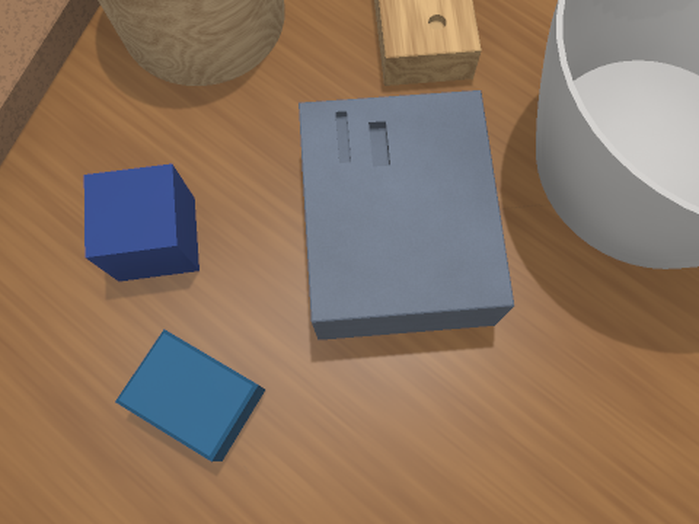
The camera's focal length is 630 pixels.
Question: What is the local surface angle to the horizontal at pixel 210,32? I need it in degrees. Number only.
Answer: 90

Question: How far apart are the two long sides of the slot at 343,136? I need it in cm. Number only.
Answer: 0.4

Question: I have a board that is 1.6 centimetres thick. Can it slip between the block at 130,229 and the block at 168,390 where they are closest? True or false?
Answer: True.

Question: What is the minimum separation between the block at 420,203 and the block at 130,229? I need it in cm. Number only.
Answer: 4.7

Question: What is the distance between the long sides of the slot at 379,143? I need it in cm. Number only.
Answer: 0.7

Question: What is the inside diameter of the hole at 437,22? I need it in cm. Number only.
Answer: 0.8

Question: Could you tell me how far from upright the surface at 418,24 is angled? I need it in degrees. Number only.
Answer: 90

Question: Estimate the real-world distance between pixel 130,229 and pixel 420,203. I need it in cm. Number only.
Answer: 10.7

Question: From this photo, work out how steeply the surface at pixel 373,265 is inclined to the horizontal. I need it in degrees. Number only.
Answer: 0

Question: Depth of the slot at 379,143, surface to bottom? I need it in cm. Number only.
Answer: 0.5

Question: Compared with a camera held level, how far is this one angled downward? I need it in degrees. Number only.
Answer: 73

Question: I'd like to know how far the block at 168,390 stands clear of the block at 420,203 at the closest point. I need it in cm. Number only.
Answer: 2.8

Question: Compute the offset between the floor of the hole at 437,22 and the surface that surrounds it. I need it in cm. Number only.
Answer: 0.4

